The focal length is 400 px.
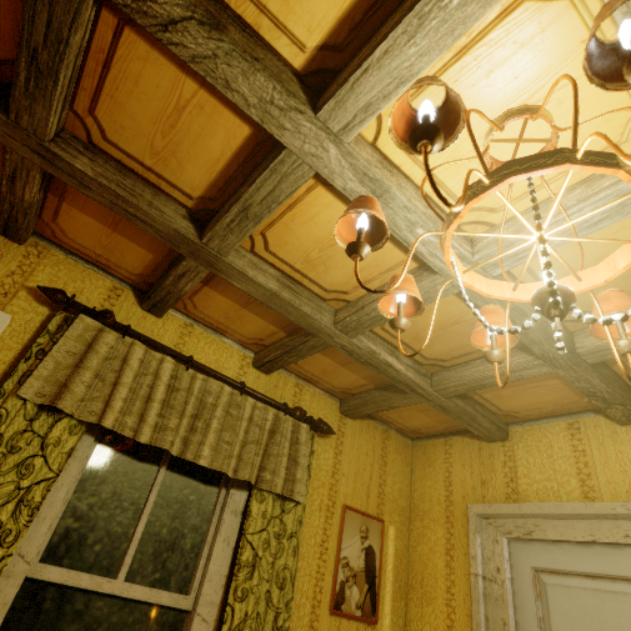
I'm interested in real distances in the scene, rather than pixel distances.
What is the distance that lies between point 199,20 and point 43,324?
1746 millimetres

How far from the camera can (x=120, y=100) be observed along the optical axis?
1.45m

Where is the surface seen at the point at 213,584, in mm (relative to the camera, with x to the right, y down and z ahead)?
(-559, 1450, 2194)

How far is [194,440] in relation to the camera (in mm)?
2243

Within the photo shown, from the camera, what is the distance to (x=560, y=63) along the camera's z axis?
1.14 meters

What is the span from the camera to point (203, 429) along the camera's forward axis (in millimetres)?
2292

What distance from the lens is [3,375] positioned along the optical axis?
6.24ft

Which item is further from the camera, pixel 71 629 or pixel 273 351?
pixel 273 351

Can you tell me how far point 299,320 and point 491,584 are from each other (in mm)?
2115

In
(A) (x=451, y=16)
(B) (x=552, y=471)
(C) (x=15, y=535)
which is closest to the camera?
(A) (x=451, y=16)

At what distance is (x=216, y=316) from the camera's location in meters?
2.60

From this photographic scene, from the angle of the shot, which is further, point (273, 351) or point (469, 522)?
point (469, 522)

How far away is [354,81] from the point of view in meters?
1.16

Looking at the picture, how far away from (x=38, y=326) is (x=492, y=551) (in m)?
3.10

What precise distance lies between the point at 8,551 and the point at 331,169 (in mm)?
2020

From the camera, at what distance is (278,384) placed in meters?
2.94

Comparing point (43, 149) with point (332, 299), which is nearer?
point (43, 149)

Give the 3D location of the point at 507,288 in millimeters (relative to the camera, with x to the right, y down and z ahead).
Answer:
(582, -86, 1238)

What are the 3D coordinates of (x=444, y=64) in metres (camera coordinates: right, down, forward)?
(0.38, -0.75, 1.19)

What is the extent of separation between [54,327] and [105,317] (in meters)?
0.24

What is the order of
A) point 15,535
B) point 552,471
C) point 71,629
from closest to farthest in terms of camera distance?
point 15,535 → point 71,629 → point 552,471

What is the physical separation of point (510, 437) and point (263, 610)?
202 cm

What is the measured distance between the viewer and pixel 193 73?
1326mm
